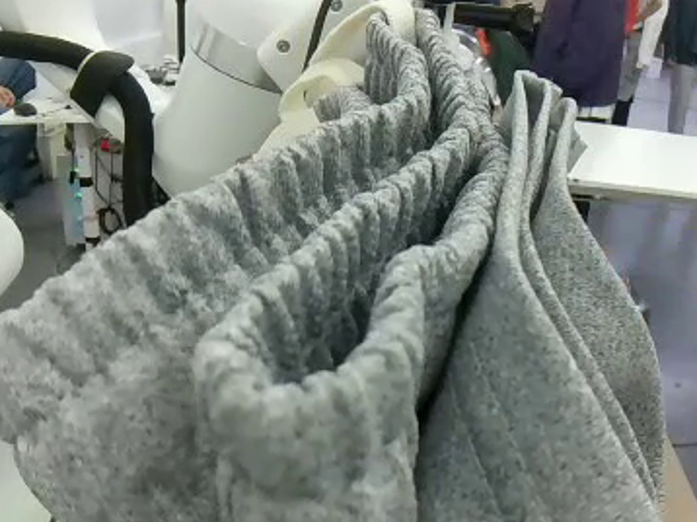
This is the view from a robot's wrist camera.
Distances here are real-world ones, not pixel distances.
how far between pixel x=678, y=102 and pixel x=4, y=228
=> About 4.17 m.
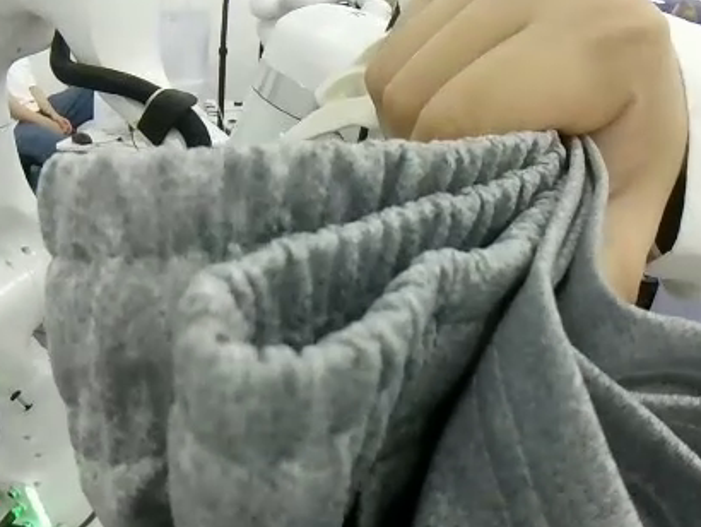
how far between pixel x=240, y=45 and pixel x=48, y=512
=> About 3.11 m.
